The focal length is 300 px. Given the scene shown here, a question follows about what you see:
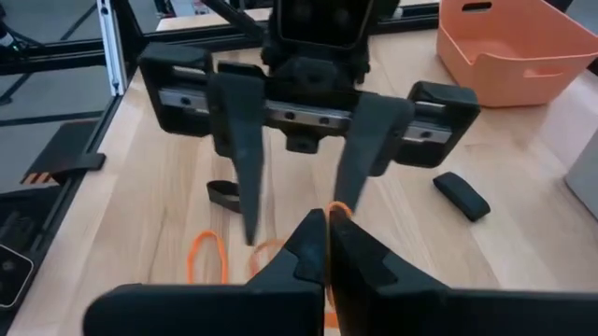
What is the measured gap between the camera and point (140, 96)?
1.568 ft

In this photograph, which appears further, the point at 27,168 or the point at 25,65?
the point at 27,168

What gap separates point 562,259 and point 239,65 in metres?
0.316

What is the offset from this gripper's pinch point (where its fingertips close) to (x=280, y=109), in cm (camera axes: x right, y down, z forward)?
(-2.2, -5.3, 6.3)

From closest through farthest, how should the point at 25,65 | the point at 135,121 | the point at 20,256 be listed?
1. the point at 20,256
2. the point at 135,121
3. the point at 25,65

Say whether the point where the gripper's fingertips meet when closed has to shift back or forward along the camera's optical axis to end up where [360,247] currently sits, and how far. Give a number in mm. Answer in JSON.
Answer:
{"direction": "back", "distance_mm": 35}

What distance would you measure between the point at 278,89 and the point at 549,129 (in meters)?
0.386

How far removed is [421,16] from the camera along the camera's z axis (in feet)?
1.898

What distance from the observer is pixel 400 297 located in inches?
1.93

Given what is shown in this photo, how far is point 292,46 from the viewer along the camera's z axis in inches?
6.40

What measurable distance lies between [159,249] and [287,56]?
0.763 ft

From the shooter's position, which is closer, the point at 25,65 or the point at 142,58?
the point at 142,58

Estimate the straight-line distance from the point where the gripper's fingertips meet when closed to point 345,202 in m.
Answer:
0.028

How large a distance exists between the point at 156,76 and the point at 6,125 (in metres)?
2.298

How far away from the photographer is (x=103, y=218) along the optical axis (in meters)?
0.325

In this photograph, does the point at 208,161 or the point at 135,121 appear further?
the point at 135,121

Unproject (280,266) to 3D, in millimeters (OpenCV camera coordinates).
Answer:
(-4, 21, 65)

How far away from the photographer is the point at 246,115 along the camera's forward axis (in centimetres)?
14.8

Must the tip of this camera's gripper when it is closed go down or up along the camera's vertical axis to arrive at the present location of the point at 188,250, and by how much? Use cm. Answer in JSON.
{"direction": "down", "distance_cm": 6.0}

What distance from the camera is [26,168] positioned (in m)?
1.511

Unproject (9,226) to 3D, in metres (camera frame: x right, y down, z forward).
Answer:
(-0.271, 0.053, 0.279)

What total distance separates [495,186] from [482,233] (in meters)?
0.067

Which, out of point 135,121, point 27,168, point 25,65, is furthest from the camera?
point 27,168

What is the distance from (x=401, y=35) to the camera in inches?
22.21

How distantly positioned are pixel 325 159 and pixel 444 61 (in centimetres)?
27.6

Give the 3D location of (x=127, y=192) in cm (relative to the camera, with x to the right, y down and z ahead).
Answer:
(-20.0, 2.6, 34.7)

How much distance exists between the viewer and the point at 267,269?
0.210 ft
